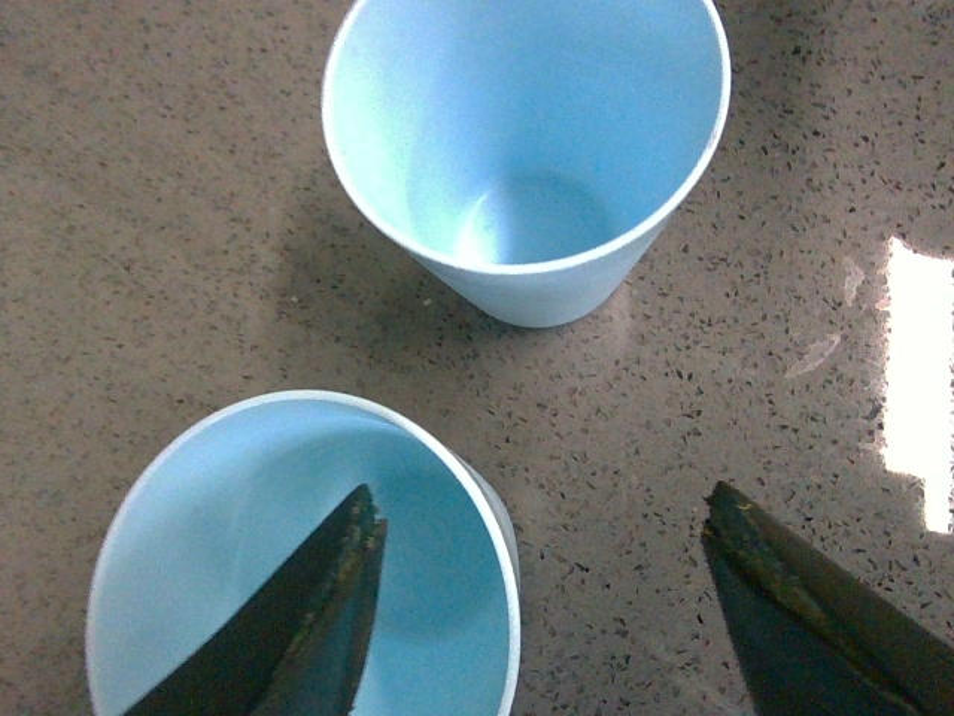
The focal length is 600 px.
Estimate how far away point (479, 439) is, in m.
0.186
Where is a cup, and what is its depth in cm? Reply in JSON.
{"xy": [522, 140], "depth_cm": 17.8}
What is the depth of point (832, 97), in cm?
18.8
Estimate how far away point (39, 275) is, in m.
0.219
